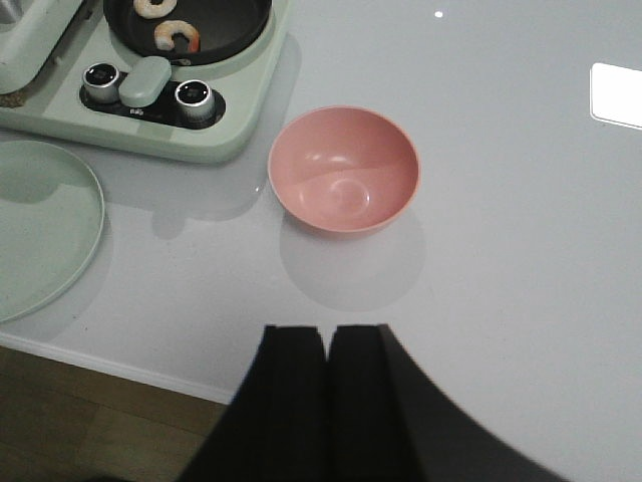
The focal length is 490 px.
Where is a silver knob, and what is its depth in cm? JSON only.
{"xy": [101, 77], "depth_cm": 43.9}
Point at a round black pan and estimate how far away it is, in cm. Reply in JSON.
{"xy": [228, 25], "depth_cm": 51.4}
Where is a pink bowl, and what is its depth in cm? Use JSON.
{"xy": [342, 165], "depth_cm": 47.1}
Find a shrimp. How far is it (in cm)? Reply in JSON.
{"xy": [168, 29], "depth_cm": 49.3}
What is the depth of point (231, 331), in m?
0.418
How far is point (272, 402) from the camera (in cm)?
8.4
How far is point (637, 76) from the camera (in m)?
0.570
